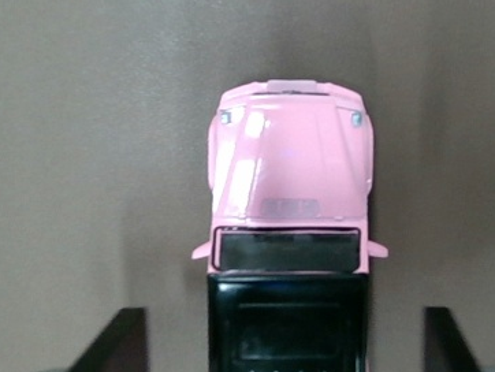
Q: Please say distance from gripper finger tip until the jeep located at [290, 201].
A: 4.2 cm
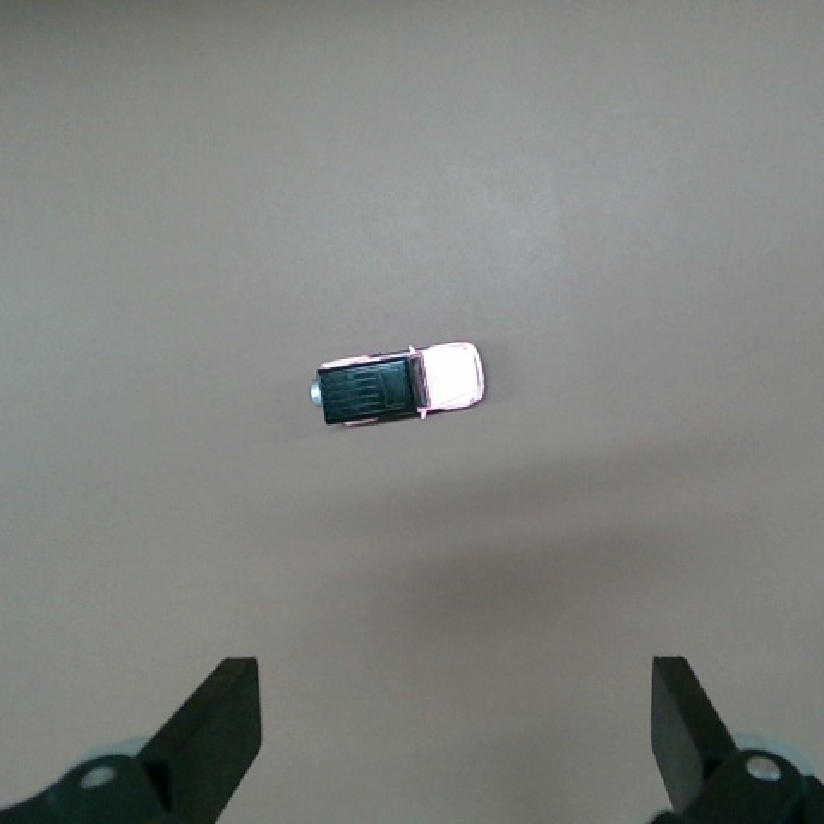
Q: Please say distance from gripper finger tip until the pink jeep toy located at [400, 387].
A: 35.4 cm
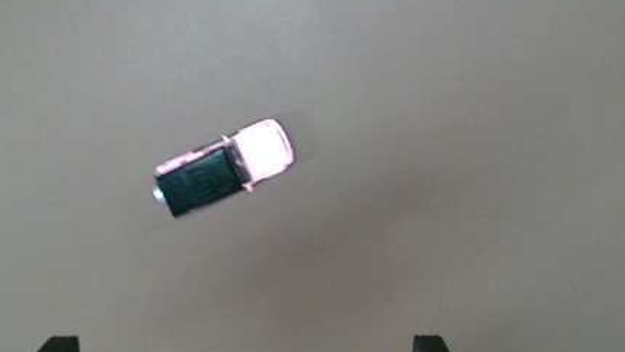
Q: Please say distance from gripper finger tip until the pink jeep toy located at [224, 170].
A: 34.7 cm
